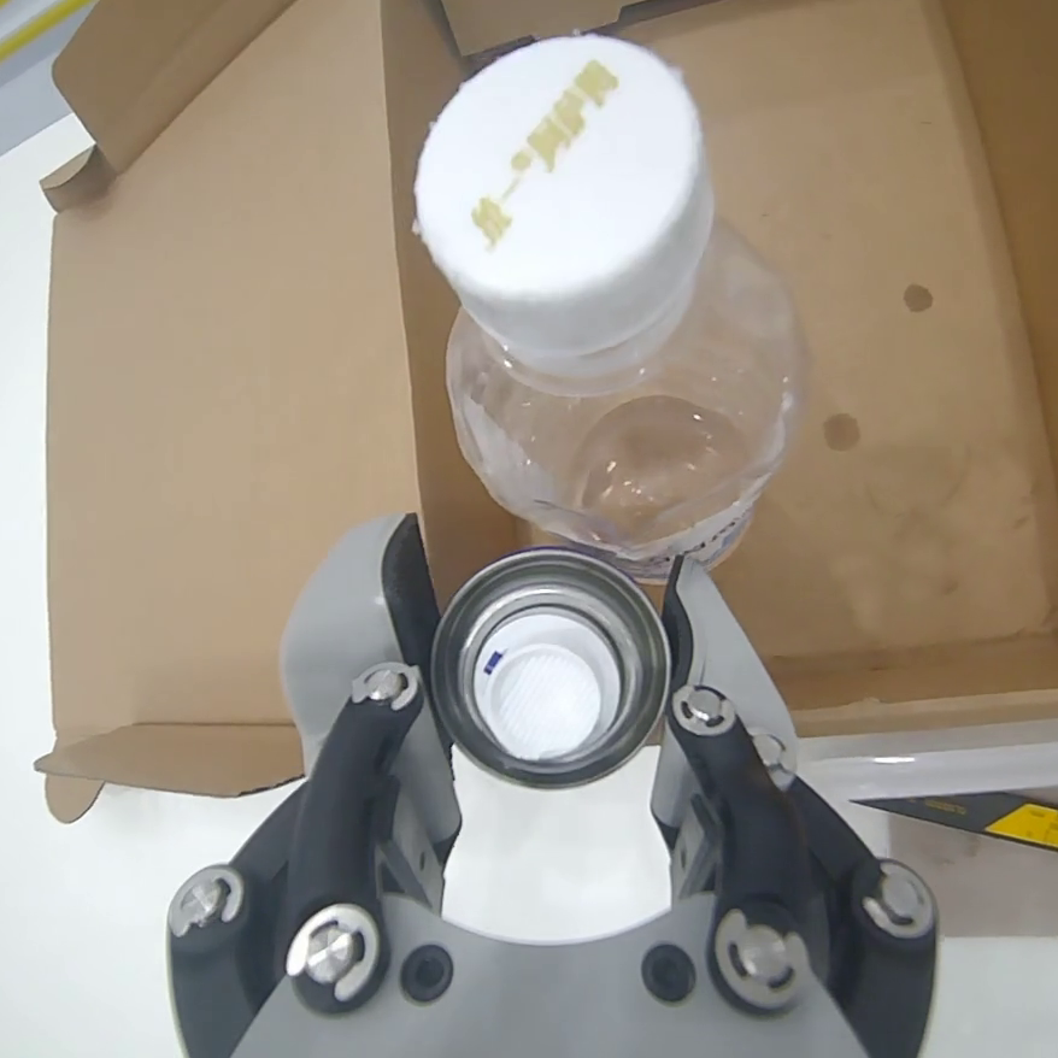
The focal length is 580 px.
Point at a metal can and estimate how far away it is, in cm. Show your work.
Location: (551, 660)
Opposite edges: (513, 780), (588, 556)
Size in pixels = √((588 - 513)² + (780 - 556)²) = 236 px
Physical size ≈ 4.4 cm
Depth = focal length · physical size / size in pixels = 580 · 4.4 / 236 = 10.8 cm
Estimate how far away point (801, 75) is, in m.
0.224
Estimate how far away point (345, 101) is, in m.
0.210
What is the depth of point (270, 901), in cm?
7.4
